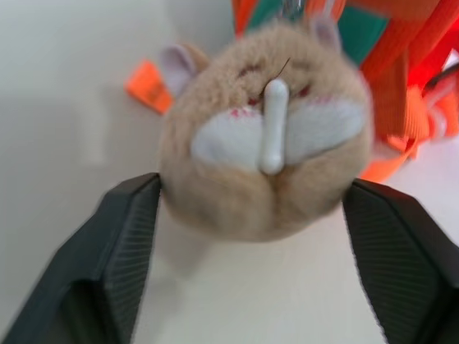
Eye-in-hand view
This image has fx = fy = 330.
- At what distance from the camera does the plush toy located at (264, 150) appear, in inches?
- 3.5 in
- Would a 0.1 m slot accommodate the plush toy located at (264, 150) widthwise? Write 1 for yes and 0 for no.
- 1
